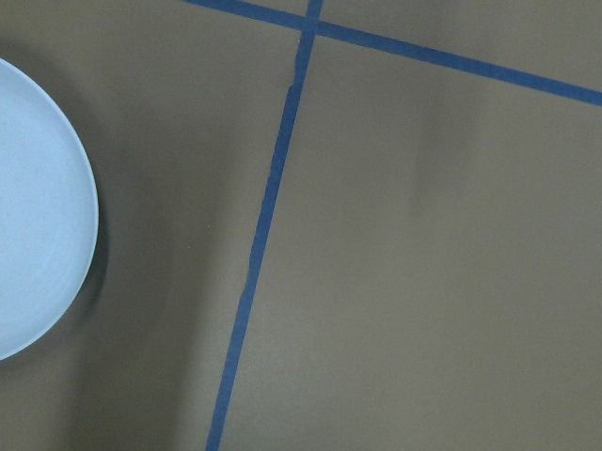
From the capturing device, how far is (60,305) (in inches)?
12.11

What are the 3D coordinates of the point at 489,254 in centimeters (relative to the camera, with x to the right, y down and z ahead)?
(14.5, 2.3, 33.7)

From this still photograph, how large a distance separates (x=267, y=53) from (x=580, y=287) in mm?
302

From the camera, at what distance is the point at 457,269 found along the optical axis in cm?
33.8

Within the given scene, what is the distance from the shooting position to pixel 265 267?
1.091ft

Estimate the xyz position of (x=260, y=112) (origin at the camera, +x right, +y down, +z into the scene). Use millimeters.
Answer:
(-31, -83, 322)

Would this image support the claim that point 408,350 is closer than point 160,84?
No

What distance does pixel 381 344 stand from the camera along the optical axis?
341 mm

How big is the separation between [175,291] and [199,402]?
0.090m

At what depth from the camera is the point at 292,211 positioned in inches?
12.96

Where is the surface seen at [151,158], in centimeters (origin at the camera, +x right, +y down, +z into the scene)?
(-11.1, -4.9, 32.2)

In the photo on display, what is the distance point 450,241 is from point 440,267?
2.1 cm

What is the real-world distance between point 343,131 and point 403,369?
7.55 inches

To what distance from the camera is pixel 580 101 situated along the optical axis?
1.081 feet

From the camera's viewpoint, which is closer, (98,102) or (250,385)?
(98,102)

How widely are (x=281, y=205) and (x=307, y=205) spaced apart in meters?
0.019

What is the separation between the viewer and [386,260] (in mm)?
335

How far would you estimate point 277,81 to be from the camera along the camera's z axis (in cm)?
32.1

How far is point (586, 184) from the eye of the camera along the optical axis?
33.5cm

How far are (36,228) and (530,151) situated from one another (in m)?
0.375
